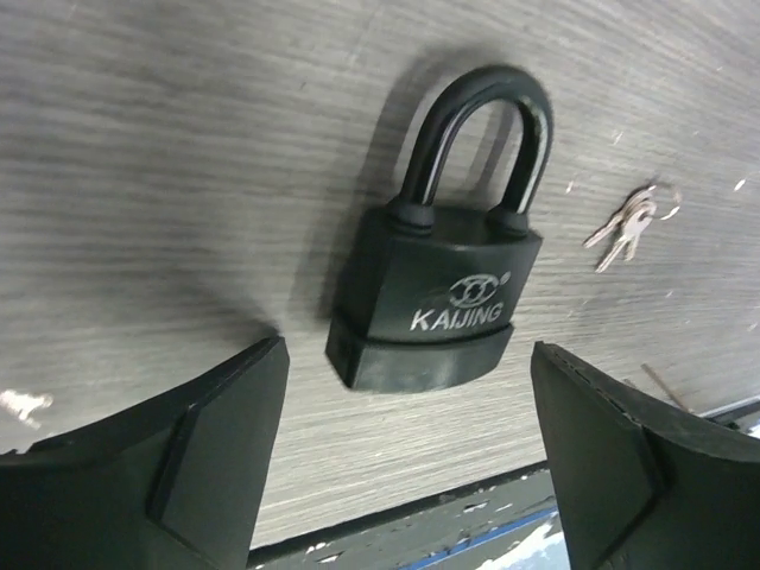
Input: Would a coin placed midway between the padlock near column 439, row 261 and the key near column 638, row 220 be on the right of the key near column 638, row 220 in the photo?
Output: no
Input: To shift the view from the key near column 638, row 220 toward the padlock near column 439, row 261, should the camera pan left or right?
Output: left
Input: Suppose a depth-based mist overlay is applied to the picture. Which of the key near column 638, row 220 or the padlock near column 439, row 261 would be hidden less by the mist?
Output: the padlock
